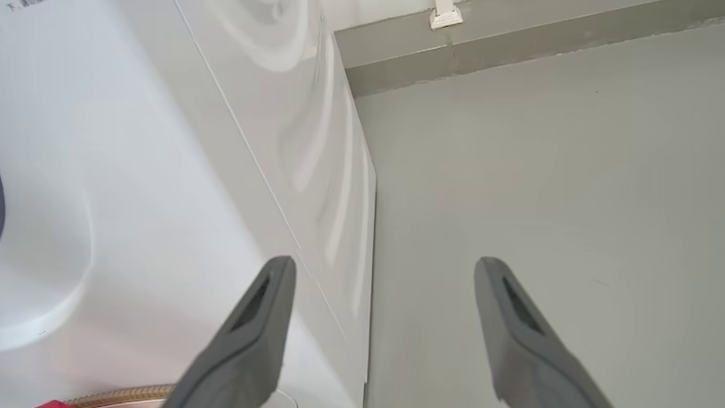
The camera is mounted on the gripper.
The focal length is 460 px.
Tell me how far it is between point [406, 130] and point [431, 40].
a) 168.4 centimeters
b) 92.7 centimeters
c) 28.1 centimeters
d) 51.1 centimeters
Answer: c) 28.1 centimeters
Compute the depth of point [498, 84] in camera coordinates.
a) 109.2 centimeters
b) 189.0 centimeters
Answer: a) 109.2 centimeters
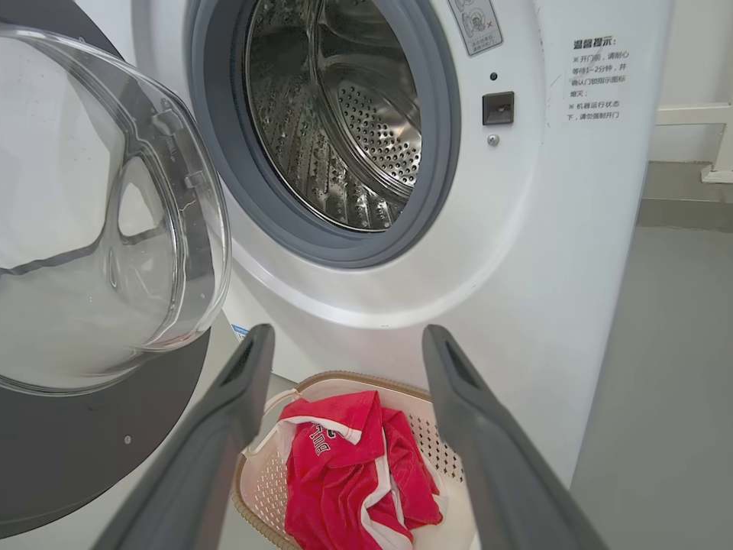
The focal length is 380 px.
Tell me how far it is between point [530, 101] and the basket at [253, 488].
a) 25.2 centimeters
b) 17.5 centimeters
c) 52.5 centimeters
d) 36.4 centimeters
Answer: c) 52.5 centimeters
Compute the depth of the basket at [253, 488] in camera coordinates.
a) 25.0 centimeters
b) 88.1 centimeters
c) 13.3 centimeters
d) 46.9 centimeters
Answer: d) 46.9 centimeters
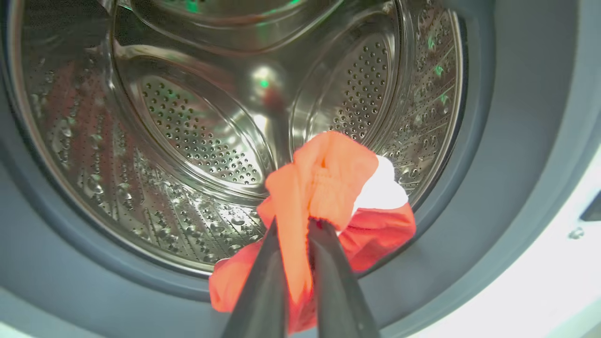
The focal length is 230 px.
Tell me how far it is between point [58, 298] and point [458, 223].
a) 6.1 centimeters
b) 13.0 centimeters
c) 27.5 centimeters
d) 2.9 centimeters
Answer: c) 27.5 centimeters
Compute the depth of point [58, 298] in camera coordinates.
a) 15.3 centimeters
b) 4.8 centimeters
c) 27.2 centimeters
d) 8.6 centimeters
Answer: a) 15.3 centimeters
